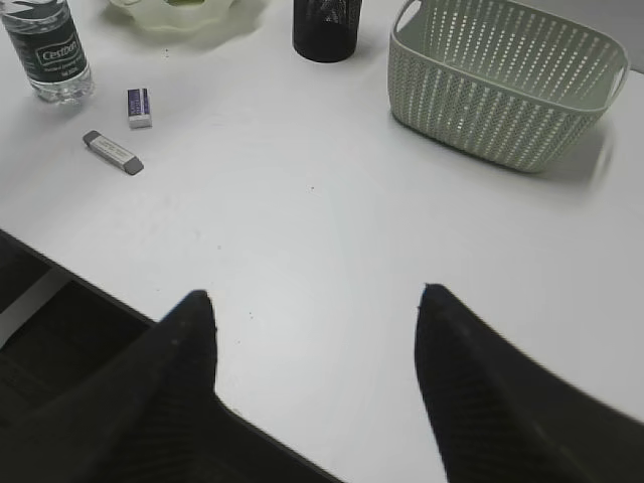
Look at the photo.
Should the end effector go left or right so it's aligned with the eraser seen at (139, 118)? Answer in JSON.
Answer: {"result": "left"}
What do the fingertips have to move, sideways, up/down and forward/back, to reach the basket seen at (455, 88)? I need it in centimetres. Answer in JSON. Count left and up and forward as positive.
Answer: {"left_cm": -12.5, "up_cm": 0.2, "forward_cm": 34.1}
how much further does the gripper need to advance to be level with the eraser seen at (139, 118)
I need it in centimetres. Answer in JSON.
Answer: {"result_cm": 38.3}
